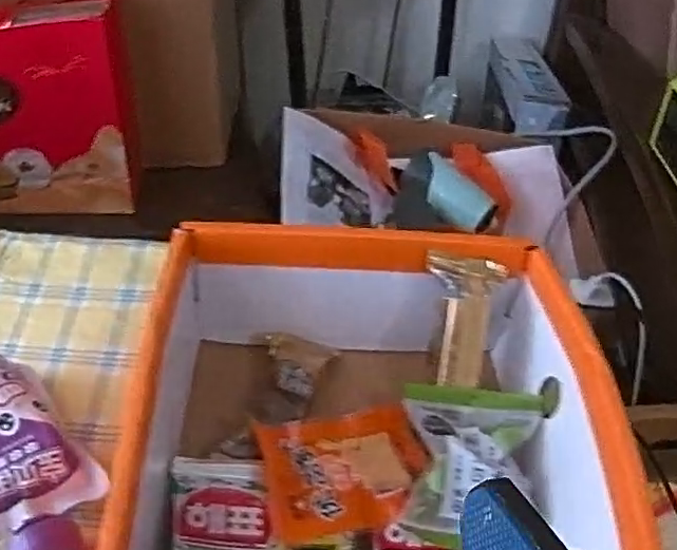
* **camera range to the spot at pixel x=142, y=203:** 0.709 m.
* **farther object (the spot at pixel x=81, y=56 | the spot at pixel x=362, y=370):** The spot at pixel x=81, y=56.
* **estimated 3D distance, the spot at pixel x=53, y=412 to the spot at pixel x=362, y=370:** 0.155 m.
